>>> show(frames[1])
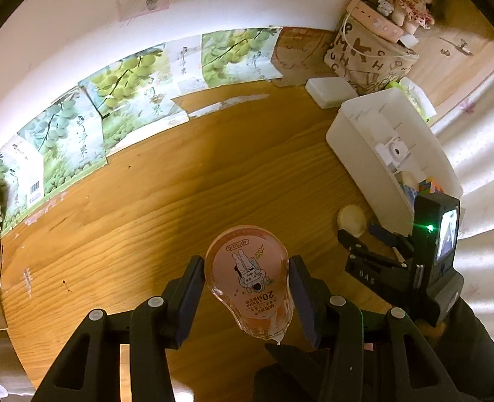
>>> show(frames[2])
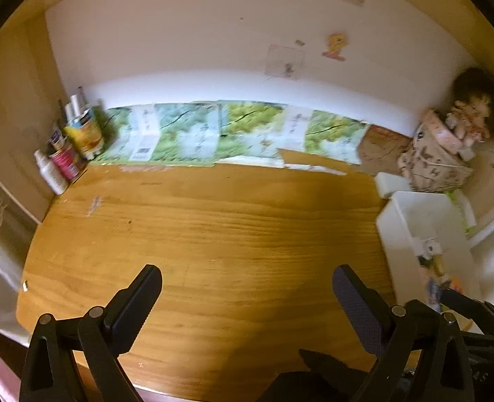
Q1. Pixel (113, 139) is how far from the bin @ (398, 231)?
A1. 70.7 centimeters.

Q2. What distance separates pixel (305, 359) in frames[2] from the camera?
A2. 23.5 centimeters.

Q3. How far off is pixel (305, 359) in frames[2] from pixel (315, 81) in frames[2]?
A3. 50.3 centimeters.

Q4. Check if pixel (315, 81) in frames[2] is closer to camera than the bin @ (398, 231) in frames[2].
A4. No.

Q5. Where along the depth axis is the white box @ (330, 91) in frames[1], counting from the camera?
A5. 35.7 centimeters.

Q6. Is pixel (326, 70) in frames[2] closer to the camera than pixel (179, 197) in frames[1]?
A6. No.

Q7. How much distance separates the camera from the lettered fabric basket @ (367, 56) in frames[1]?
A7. 30.6 centimeters.

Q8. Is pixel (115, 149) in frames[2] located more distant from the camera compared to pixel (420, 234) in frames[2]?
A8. Yes.

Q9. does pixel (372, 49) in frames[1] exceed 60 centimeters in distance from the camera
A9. No.

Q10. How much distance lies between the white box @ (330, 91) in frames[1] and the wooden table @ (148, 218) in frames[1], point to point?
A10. 39.8 centimeters.

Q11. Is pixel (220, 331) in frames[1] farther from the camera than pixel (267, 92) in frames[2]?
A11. No.

